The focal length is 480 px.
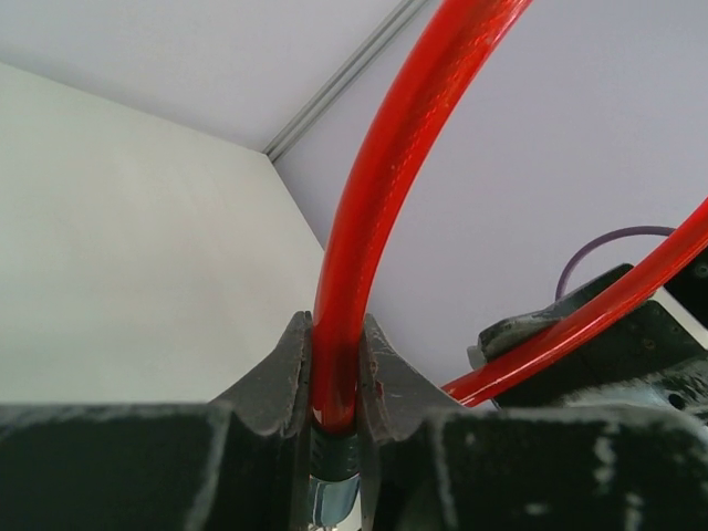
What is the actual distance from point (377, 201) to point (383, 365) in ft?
0.111

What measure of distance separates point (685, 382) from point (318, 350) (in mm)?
198

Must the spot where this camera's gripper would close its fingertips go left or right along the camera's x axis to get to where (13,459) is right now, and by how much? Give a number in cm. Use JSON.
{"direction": "left", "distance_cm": 1.8}

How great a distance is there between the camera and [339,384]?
11.4 centimetres

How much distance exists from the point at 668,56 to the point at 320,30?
1.825 ft

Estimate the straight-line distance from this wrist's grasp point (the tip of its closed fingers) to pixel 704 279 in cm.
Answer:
22.0

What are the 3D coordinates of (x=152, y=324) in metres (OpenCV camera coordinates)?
(-0.221, 0.065, 0.515)

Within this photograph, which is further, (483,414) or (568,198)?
(568,198)

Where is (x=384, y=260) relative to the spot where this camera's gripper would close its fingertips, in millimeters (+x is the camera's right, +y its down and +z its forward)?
(64, -28, 782)

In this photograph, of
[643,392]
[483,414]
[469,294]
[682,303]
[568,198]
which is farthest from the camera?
[469,294]

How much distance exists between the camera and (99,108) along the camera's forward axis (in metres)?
0.682

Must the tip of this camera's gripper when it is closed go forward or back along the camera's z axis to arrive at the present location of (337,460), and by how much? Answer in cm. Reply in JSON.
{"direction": "back", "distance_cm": 2.9}

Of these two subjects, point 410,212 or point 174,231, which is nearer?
point 174,231

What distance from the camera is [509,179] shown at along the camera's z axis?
32.27 inches

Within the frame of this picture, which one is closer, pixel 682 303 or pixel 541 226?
pixel 682 303

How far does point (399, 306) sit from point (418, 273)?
0.074 m

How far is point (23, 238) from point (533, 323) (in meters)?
0.481

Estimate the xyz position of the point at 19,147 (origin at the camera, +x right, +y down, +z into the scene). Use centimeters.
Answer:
(-37.9, -13.3, 52.7)

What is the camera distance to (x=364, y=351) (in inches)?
4.31

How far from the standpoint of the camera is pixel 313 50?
876 mm

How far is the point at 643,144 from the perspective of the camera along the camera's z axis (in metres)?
0.723

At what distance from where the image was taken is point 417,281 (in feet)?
2.944

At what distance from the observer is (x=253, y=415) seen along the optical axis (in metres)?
0.073

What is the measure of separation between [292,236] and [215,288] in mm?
278

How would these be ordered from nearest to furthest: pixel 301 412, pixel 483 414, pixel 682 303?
pixel 483 414 → pixel 301 412 → pixel 682 303

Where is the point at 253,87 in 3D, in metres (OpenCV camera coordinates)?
(-0.184, -0.326, 0.870)

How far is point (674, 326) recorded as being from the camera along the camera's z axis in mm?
244
